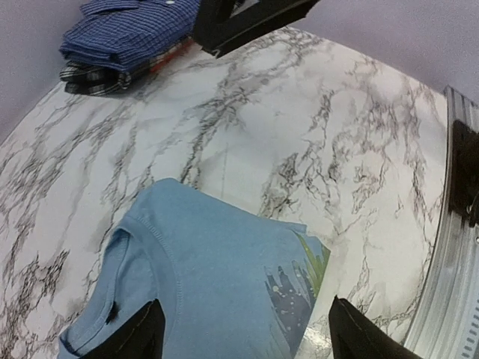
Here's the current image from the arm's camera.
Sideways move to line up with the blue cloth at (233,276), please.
11 mm left.

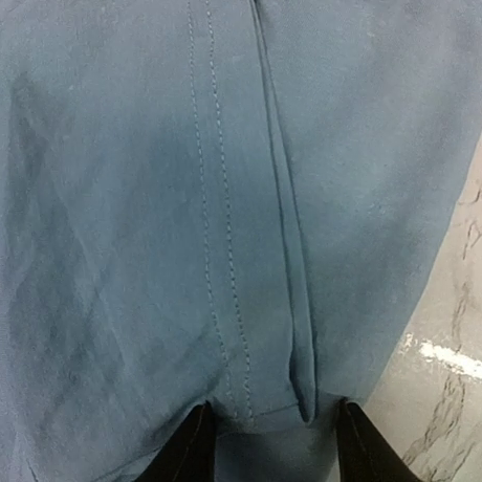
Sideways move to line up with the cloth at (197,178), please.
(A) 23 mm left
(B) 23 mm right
A

